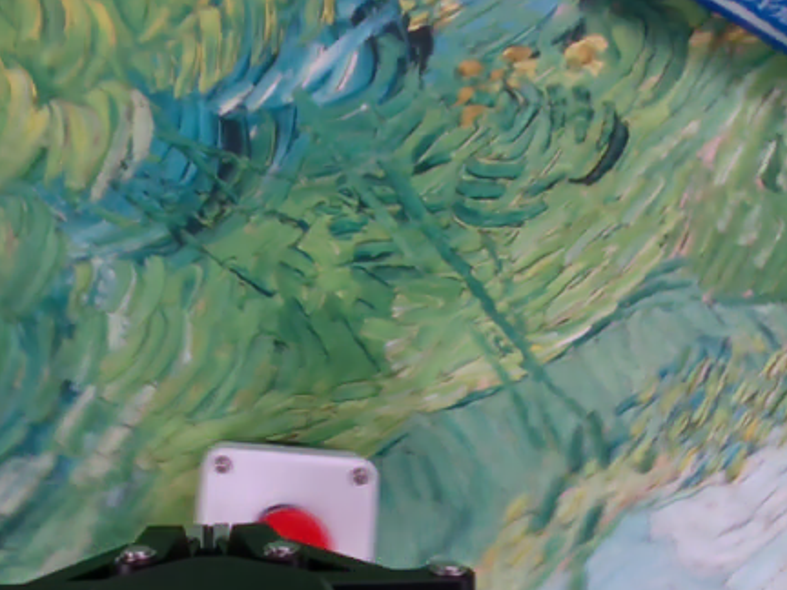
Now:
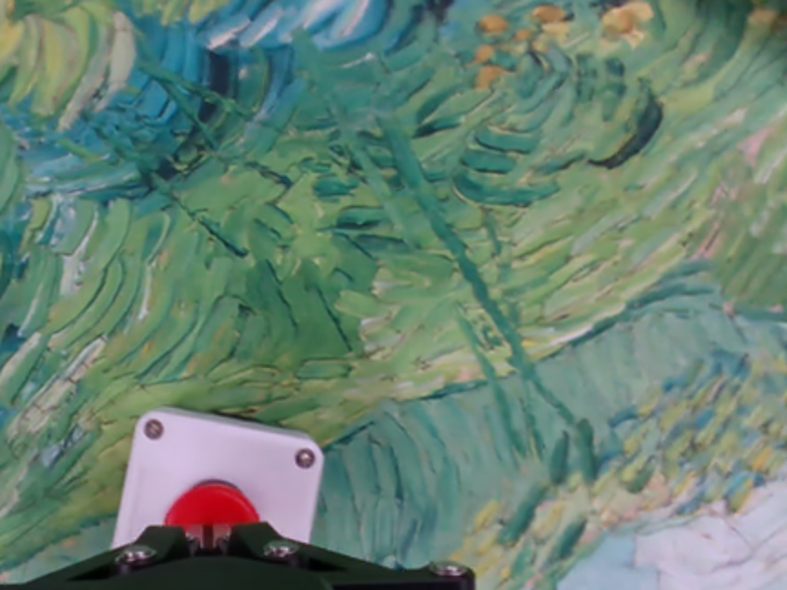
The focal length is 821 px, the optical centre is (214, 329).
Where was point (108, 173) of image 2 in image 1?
[141, 235]
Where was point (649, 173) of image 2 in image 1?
[623, 186]
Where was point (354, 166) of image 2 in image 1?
[362, 205]
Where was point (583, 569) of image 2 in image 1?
[608, 546]
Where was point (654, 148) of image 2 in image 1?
[625, 163]
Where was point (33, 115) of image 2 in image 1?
[67, 189]
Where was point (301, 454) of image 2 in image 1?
[356, 472]
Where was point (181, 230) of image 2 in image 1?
[213, 278]
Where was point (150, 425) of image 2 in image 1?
[219, 461]
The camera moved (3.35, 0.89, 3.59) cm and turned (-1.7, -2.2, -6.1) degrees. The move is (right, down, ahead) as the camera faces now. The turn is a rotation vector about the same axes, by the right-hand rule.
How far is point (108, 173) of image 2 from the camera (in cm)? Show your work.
Match in image 1: (141, 235)
Lens distortion: small
Without the rotation = (141, 235) rotated by (1.7, 2.2, 6.1) degrees = (184, 205)
Parallax in x = 184 - 108 = 76 px
Pixels from centre = 184 - 214 = -30 px
Depth = (focal length · move right - pixels from centre · move ahead) / parallax = (821 · 3.35 - (-30) · 3.59) / 76 = (2750.35 - (-107.7)) / 76 = 2858.05 / 76 = 37.6 cm
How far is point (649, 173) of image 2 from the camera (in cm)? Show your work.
Match in image 1: (623, 186)
Lens distortion: small
Without the rotation = (623, 186) rotated by (1.7, 2.2, 6.1) degrees = (680, 205)
Parallax in y = 205 - 173 = 32 px
Pixels from centre = 205 - 329 = -124 px
Depth = (focal length · move down - pixels from centre · move ahead) / parallax = (821 · 0.89 - (-124) · 3.59) / 32 = (730.69 - (-445.16)) / 32 = 1175.85 / 32 = 36.7 cm
